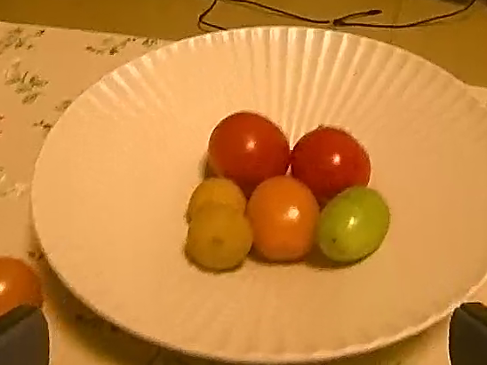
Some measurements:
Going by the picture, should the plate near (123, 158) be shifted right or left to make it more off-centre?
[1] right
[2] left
2
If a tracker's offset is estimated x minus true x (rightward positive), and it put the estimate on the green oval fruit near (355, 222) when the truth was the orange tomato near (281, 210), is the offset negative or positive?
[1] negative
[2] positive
2
